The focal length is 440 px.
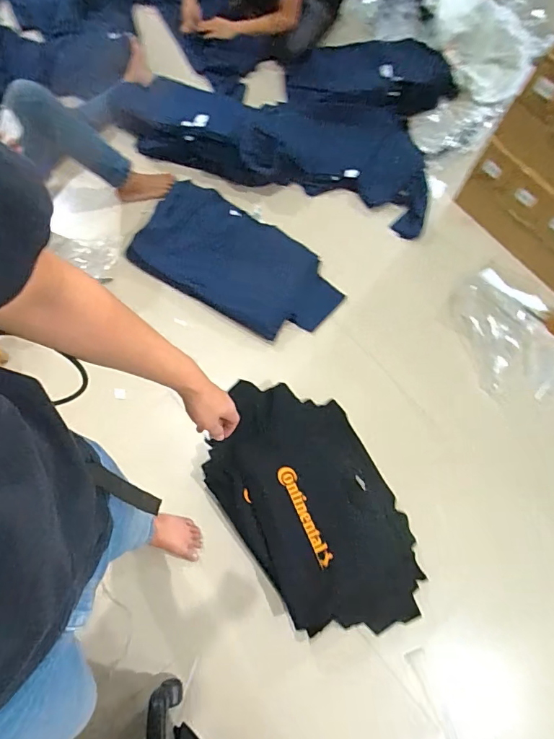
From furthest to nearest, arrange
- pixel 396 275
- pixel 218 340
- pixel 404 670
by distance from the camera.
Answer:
pixel 396 275, pixel 218 340, pixel 404 670

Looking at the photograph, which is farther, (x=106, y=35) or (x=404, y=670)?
(x=106, y=35)

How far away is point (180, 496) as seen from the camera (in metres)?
1.286

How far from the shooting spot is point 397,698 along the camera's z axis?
1.166 meters

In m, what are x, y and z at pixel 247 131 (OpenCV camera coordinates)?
(-0.116, -0.944, 1.736)

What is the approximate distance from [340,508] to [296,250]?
3.027 feet

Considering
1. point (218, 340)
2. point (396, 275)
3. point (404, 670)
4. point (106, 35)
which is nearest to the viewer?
point (404, 670)

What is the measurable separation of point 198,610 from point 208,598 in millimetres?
40

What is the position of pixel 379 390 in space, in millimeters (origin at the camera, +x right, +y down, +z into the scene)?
(370, 75, 1586)

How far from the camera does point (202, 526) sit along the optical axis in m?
1.264

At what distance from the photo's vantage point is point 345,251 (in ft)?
5.512

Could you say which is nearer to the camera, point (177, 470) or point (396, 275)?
point (177, 470)

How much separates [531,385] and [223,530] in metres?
1.159

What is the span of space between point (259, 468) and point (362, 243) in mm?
964

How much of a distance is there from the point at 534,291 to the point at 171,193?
1.411 metres

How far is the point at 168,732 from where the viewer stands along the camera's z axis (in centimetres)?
104.3

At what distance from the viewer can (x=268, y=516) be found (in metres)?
1.277

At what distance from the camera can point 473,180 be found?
1.581 metres

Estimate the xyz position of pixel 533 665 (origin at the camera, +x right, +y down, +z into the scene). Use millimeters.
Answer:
(808, 934, 1378)

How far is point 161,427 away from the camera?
1354 millimetres

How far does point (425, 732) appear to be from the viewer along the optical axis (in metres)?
1.142

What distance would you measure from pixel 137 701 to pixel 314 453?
2.574 feet

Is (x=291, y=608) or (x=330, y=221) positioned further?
(x=330, y=221)
